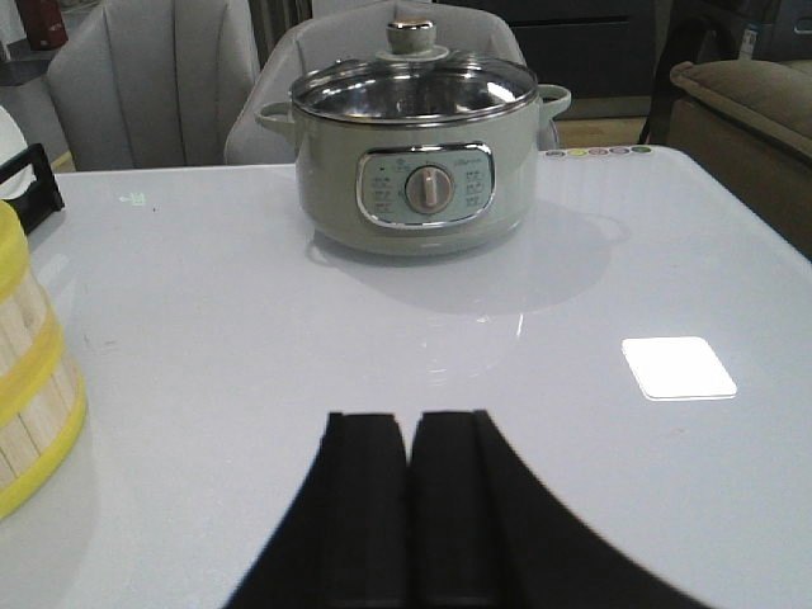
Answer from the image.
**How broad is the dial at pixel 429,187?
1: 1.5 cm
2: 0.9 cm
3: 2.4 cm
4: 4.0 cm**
4: 4.0 cm

